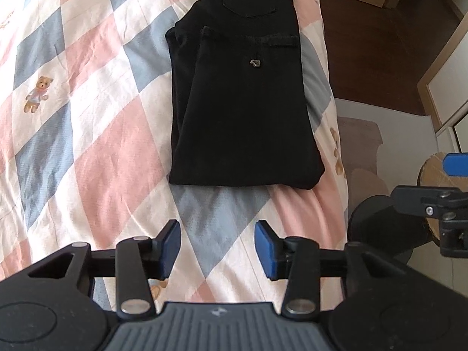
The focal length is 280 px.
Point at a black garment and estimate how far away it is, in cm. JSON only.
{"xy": [241, 129], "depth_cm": 34.9}
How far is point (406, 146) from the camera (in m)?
1.00
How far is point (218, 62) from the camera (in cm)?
39.4
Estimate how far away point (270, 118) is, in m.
0.36
